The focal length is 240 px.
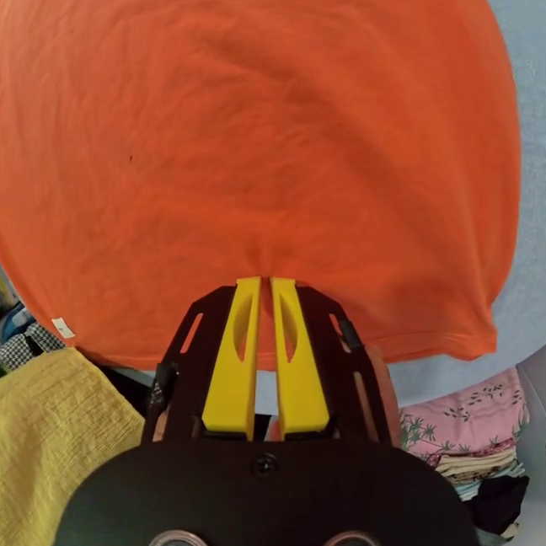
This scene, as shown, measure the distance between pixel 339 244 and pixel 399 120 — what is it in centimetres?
13.2

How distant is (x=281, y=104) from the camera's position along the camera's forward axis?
179mm

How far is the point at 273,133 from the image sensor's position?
7.58 inches

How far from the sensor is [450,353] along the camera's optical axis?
27.8cm

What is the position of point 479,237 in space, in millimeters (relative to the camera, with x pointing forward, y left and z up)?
(198, -225, 43)

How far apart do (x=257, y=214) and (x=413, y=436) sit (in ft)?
4.448

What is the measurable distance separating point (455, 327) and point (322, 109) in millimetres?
301

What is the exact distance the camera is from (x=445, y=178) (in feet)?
0.588

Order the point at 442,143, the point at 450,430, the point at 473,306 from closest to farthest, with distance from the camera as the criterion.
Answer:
the point at 442,143 → the point at 473,306 → the point at 450,430

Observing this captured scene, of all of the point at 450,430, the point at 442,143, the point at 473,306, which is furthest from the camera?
the point at 450,430

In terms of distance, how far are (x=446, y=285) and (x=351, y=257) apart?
12.4cm

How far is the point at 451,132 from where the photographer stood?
159 mm

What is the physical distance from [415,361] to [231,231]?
12.61 inches

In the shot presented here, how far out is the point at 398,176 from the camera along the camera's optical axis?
0.190 metres

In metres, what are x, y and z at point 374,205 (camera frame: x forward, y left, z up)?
(0.209, -0.096, 0.065)

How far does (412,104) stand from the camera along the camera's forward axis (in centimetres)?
15.6

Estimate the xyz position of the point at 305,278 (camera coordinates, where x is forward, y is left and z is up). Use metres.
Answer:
(0.254, -0.035, -0.006)

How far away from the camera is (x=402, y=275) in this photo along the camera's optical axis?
236mm

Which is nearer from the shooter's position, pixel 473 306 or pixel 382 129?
pixel 382 129

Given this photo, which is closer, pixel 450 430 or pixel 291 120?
pixel 291 120

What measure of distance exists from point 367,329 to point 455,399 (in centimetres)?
111.3

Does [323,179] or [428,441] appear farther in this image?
[428,441]

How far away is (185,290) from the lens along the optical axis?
0.283 m
